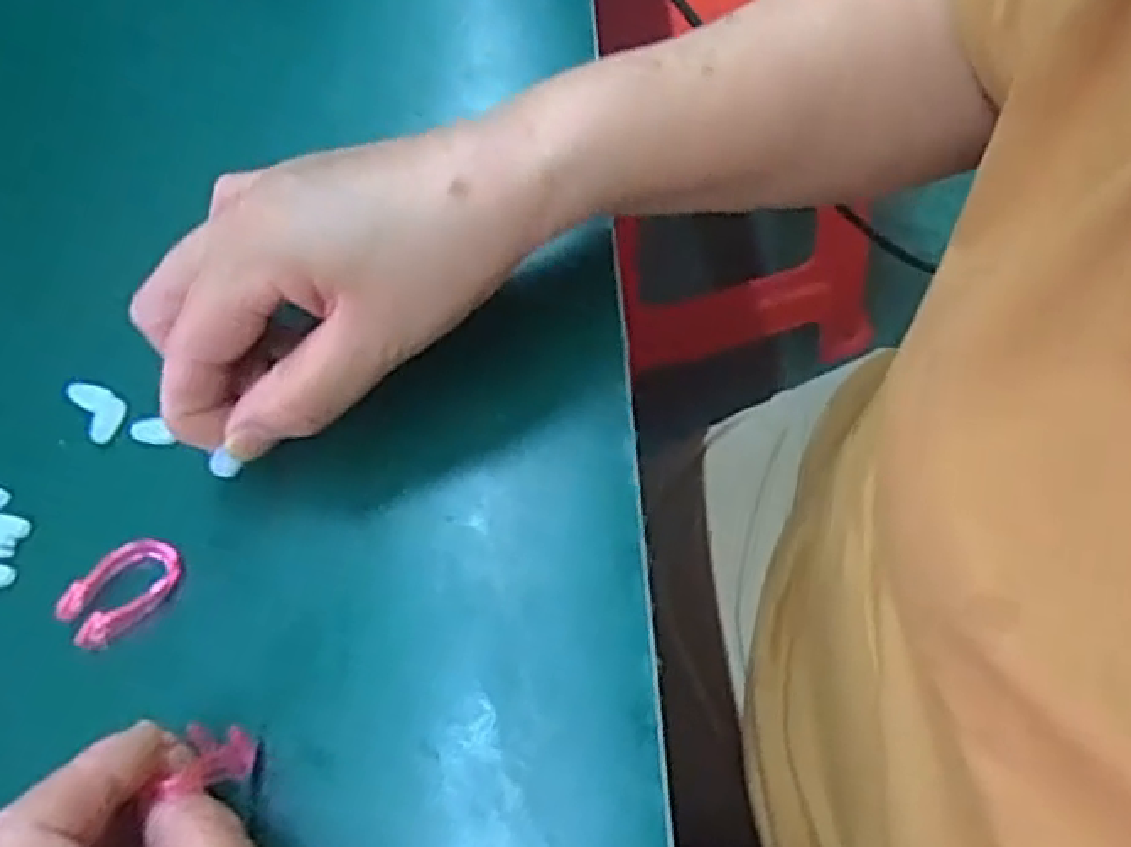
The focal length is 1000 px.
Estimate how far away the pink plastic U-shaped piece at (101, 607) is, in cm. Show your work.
Opposite edges: (70, 630), (177, 550)
Real size ≈ 4.3 cm
Size in pixels = √((177 − 70)² + (630 − 550)²) = 134 px
Distance = focal length × real size / size in pixels = 1000 × 4.3 / 134 = 32.1 cm
